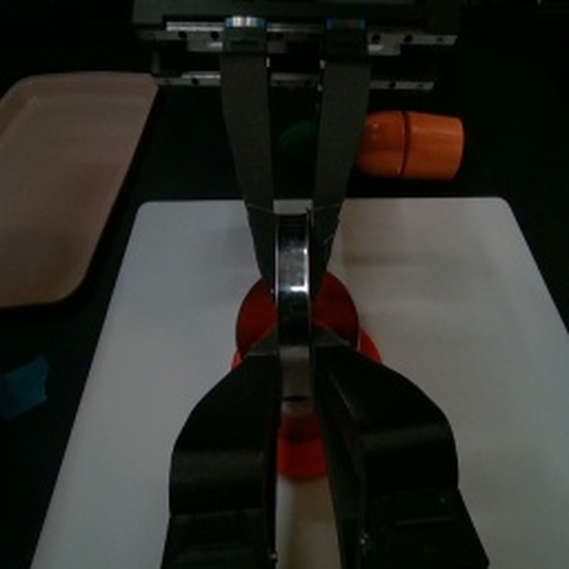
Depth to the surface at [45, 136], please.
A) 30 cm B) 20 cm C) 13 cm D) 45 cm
A)

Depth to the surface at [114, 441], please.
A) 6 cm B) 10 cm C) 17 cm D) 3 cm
C)

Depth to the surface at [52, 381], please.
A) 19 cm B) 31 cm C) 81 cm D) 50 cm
A)

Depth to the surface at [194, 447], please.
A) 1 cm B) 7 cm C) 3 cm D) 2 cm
B)

